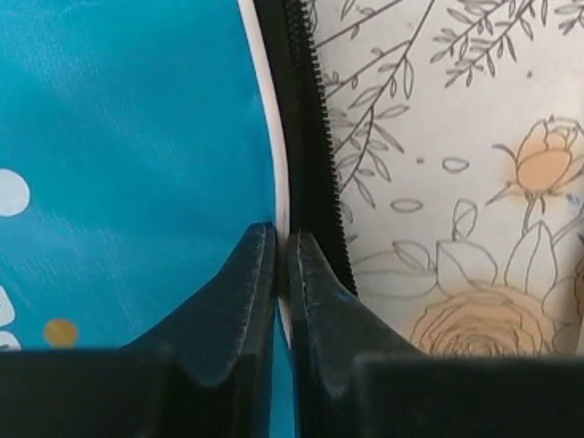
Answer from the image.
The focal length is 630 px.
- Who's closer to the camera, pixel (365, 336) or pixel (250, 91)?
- Pixel (365, 336).
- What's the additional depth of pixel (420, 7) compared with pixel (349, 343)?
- 5.1 cm.
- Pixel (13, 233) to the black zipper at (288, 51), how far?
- 8.2 cm.
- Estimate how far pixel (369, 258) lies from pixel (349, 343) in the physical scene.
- 7.9 cm.
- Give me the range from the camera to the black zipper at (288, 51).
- 13.2 cm.
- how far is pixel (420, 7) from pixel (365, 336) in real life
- 8.2 cm.
